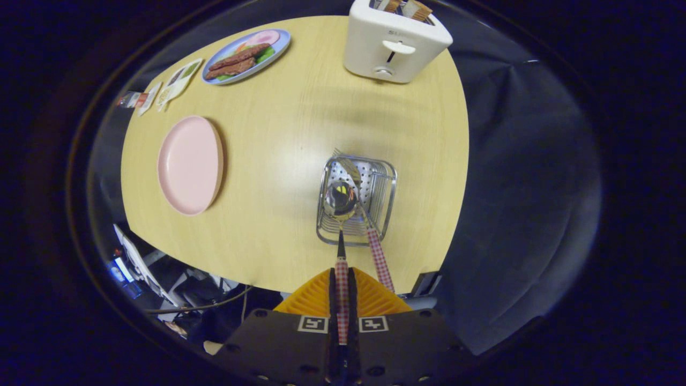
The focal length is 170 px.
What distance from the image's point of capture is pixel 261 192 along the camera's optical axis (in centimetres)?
26.3

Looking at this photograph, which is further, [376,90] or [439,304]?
[439,304]

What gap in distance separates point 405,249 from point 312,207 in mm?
197

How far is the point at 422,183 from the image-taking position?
286 mm

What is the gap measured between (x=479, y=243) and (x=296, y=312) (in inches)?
32.28

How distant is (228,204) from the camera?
0.257m

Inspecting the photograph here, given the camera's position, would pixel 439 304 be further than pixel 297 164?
Yes

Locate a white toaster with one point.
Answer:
[394,45]

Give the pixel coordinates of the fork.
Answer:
(370,224)

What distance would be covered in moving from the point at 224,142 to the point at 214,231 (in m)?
0.196

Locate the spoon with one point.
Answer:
(340,200)

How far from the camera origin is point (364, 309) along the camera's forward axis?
0.079m

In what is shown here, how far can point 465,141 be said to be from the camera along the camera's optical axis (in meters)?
0.275

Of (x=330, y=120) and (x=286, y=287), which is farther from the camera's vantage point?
(x=286, y=287)

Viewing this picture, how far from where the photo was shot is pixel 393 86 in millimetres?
243

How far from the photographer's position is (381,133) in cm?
26.3

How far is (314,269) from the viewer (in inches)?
11.69

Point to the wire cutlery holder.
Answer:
(387,185)

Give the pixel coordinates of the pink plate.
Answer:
(189, 163)

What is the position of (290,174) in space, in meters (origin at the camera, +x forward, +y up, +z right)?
(0.264, 0.042, -0.091)

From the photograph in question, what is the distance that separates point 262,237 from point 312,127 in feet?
0.759

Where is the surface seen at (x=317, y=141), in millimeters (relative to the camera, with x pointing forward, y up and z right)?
(259, 103, -49)
